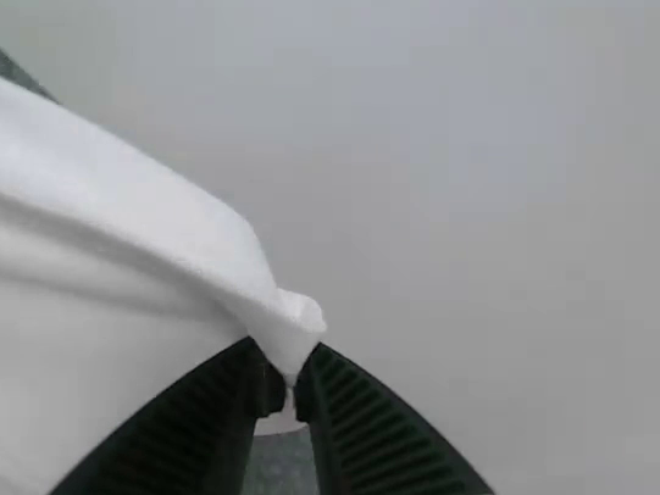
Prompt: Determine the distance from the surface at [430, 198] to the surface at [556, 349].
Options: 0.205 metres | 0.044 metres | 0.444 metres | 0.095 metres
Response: 0.205 metres

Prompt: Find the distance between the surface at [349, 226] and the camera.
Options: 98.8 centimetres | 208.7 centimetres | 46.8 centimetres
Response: 46.8 centimetres

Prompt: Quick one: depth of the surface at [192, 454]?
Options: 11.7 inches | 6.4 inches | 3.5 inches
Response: 3.5 inches

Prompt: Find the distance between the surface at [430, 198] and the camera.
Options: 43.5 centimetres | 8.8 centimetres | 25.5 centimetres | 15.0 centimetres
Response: 43.5 centimetres

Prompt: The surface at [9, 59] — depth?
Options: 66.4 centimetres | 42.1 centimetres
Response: 42.1 centimetres

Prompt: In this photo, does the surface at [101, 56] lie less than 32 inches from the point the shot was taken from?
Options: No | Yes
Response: Yes

